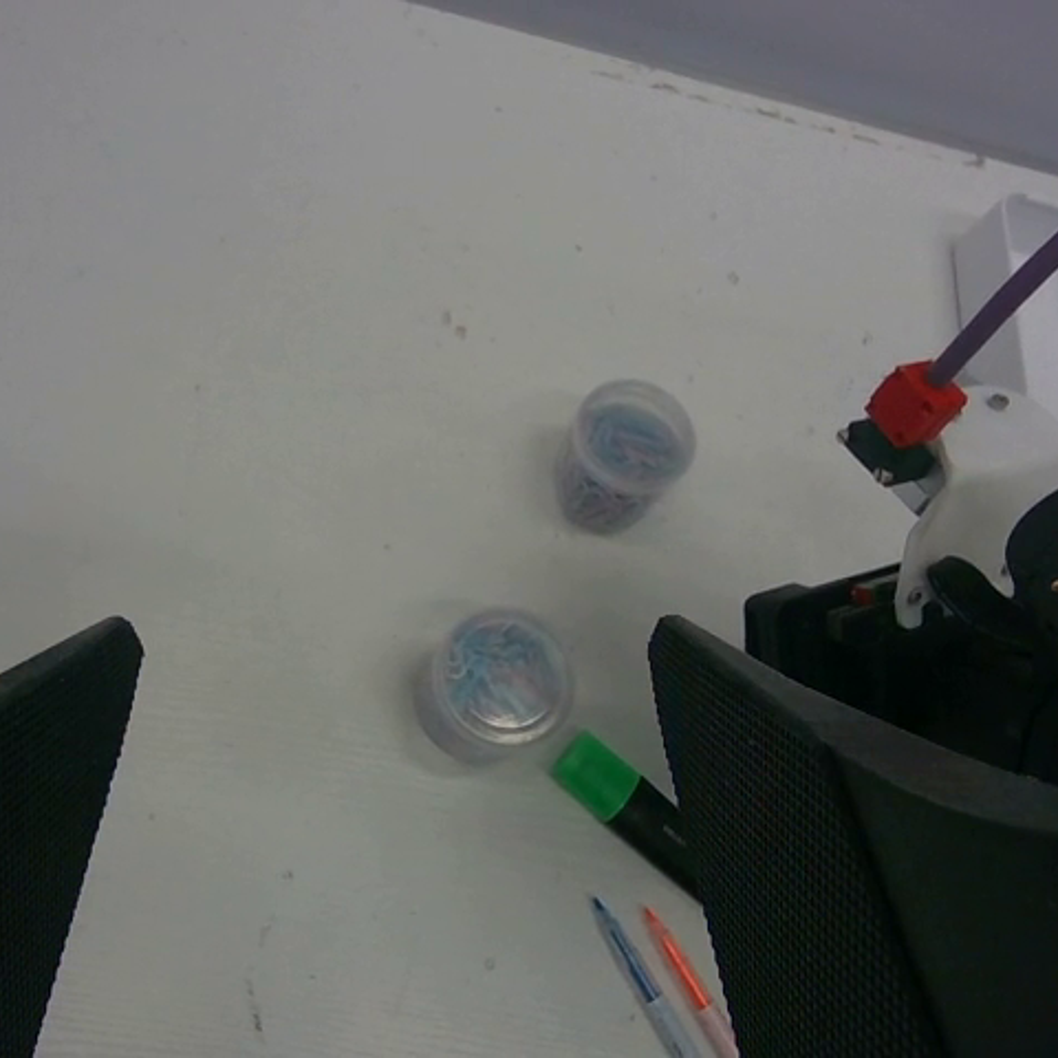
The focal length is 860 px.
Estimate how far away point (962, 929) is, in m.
0.07
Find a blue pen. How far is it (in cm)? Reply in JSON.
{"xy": [660, 1008], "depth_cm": 35.9}
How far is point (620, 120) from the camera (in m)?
0.55
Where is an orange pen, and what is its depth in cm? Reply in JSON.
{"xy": [704, 1003], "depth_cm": 36.3}
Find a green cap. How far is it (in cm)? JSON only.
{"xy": [600, 781], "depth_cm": 37.9}
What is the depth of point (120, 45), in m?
0.50
